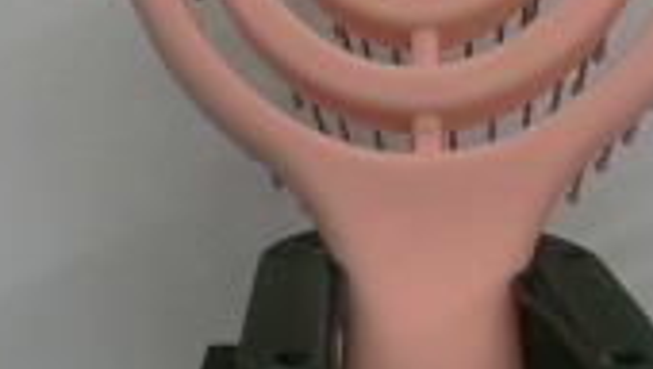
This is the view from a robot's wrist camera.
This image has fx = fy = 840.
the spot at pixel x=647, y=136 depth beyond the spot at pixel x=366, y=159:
8.6 centimeters
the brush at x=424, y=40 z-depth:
8.1 centimeters
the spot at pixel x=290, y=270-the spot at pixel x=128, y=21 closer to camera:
the spot at pixel x=290, y=270
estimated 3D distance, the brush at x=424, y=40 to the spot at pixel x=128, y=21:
11.6 centimeters
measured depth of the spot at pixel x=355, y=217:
8.1 centimeters
